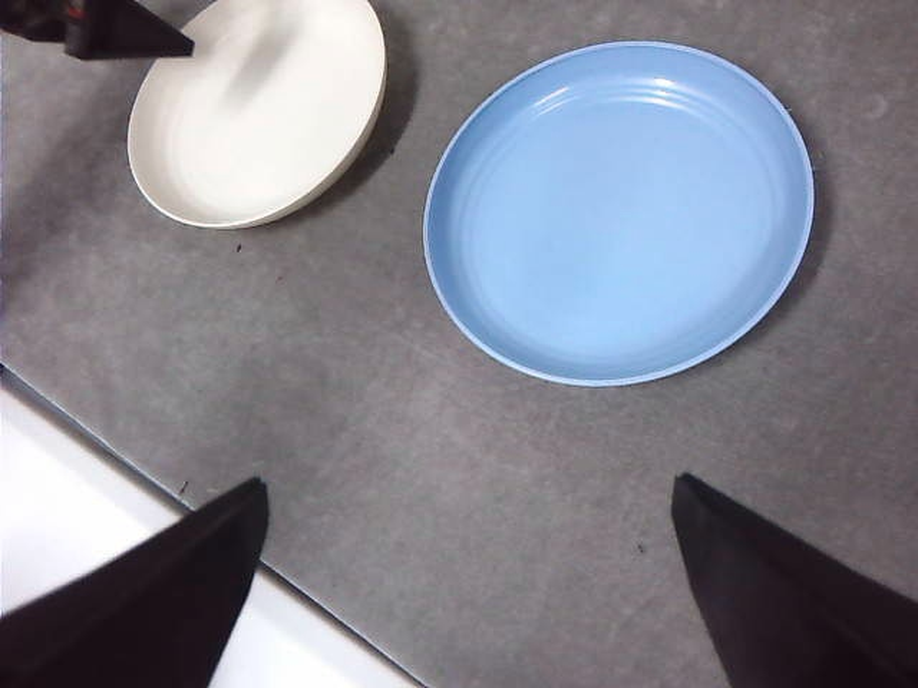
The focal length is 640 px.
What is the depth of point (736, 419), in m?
0.312
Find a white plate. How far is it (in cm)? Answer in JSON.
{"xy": [258, 109], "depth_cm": 45.9}
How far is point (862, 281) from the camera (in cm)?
31.5
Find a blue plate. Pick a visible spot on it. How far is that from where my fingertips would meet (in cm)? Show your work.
Where the fingertips would meet: at (475, 497), depth ≈ 12.3 cm
Blue plate: at (620, 208), depth ≈ 35.9 cm
Ahead = object depth - fingertip depth = 35.9 - 12.3 = 23.6 cm
Right of the fingertips ≈ 8.2 cm
Down from the fingertips ≈ -10.4 cm
Distance = √(ahead² + right² + down²) = √(23.6² + 8.2² + (-10.4)²) = 27.1 cm
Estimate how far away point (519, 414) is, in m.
0.344
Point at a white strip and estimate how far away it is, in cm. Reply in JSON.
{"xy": [58, 509], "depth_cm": 40.9}
